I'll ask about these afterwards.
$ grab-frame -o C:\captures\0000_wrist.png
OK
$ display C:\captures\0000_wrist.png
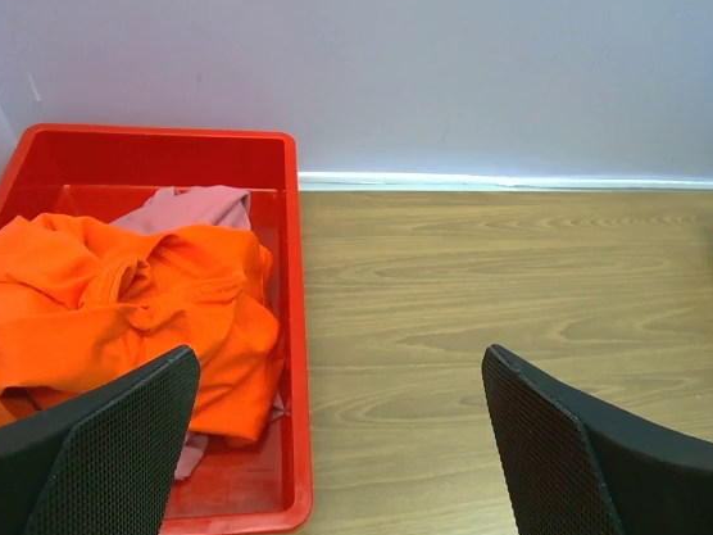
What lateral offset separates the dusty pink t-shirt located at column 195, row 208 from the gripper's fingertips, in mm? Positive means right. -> -142
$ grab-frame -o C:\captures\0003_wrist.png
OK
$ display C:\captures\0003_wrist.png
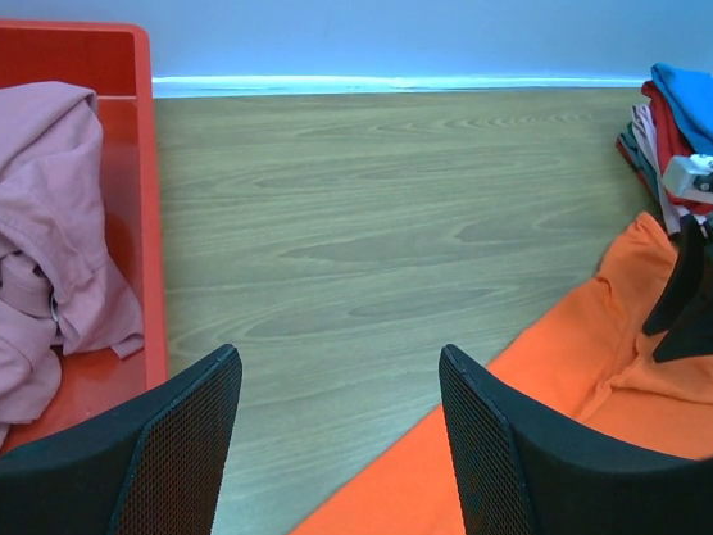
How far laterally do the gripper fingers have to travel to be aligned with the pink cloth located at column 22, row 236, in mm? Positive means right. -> -207
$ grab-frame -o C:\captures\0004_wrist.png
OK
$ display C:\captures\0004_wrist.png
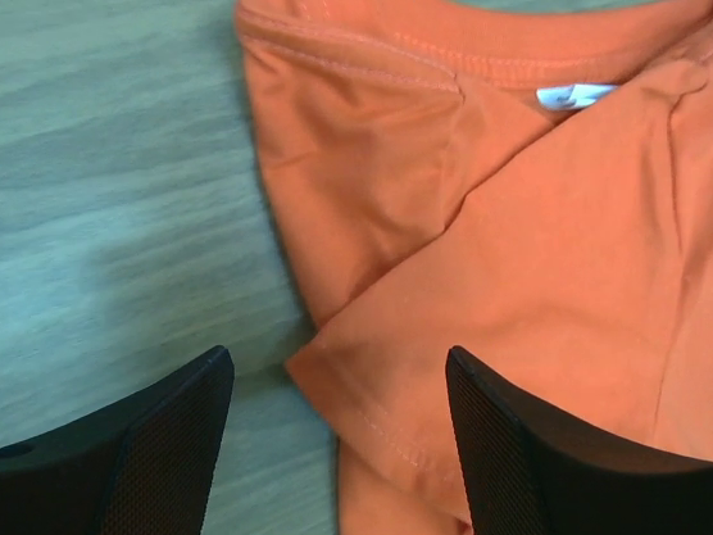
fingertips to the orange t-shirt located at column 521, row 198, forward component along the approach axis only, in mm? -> 66
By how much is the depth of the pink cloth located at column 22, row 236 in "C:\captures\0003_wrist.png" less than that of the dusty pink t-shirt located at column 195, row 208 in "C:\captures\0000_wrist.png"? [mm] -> 141
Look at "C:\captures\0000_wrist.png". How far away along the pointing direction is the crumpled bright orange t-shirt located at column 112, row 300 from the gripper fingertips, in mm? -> 110
